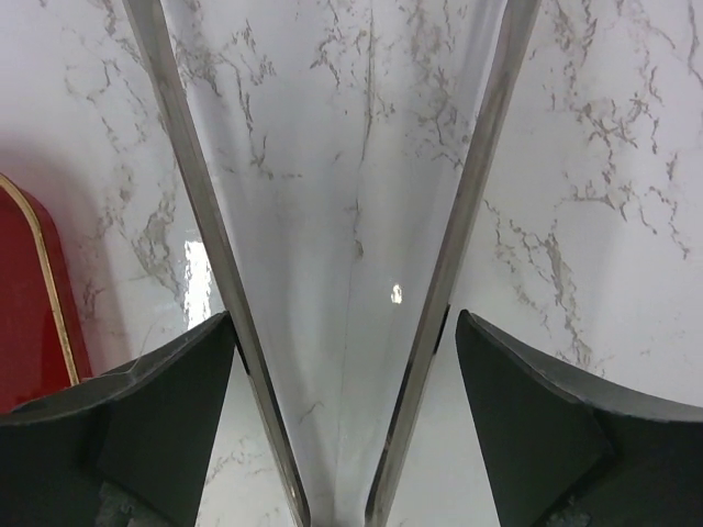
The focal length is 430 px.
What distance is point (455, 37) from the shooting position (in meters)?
0.150

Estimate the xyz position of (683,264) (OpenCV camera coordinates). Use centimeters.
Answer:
(13.0, 0.0, 16.6)

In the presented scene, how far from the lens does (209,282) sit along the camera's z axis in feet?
0.514

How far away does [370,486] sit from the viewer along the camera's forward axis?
171mm

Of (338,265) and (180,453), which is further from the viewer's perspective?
(338,265)

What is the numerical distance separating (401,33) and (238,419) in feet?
0.504

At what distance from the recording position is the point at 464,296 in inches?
6.39

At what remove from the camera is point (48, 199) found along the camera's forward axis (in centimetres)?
15.0

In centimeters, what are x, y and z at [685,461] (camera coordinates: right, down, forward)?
(4.0, 2.4, 5.1)

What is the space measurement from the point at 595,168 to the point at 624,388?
0.335 ft

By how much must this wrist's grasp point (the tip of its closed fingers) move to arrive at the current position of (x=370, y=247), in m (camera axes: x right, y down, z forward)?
(0.010, -0.027, 0.009)

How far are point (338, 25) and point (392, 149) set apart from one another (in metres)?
0.046

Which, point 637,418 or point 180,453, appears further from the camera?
point 180,453

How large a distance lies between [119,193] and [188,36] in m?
0.059

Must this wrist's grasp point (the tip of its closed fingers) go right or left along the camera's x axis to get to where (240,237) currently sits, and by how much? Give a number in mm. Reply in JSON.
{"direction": "left", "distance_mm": 38}

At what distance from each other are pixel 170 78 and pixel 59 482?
0.130 meters

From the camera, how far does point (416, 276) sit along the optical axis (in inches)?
6.31

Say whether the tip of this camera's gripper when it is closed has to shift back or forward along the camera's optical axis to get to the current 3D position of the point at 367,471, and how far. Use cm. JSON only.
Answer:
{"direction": "forward", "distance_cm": 2.1}

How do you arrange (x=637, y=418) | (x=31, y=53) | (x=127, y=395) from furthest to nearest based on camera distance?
1. (x=31, y=53)
2. (x=127, y=395)
3. (x=637, y=418)

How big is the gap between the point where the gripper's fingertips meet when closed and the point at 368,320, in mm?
16

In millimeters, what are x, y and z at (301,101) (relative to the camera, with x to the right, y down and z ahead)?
(-17, -57, 150)

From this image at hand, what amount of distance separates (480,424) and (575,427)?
55mm

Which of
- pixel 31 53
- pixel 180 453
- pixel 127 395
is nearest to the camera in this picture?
pixel 127 395

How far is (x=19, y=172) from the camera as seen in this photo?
14.8cm

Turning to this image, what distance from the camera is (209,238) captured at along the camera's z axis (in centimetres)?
15.4

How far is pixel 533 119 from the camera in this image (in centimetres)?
15.5
